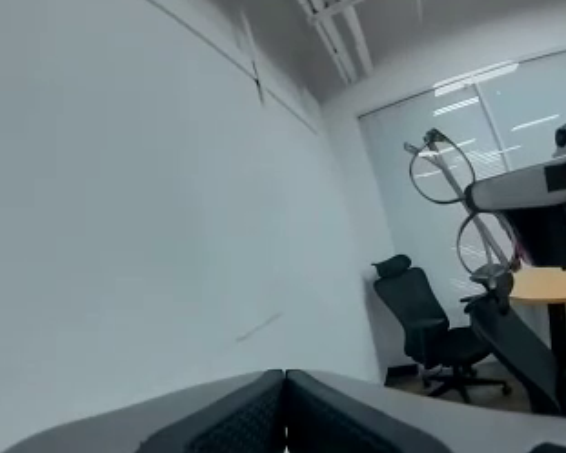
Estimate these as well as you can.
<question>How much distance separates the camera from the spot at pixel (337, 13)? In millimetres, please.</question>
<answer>1563mm</answer>
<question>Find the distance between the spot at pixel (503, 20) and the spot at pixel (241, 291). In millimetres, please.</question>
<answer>2946mm</answer>
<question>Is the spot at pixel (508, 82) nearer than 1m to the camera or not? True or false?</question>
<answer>false</answer>
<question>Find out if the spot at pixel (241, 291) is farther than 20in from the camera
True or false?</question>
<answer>true</answer>
